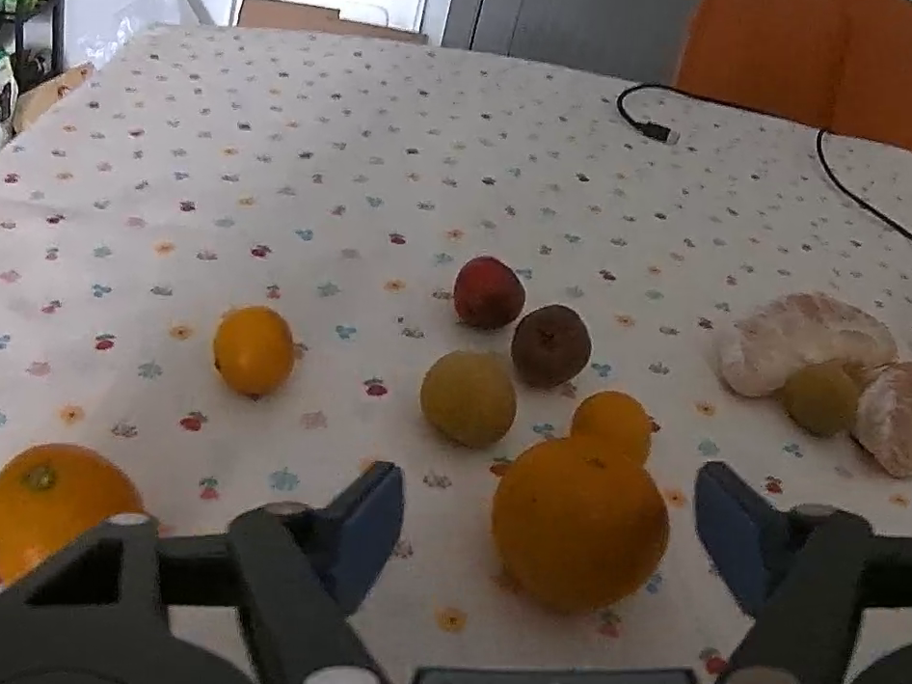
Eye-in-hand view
Looking at the picture, what's the actual width of the yellow-green fruit at (466,391)?
0.027 meters.
Which one is more distant from the lens: the large orange at (48,495) or the yellow-green fruit at (466,391)?
The yellow-green fruit.
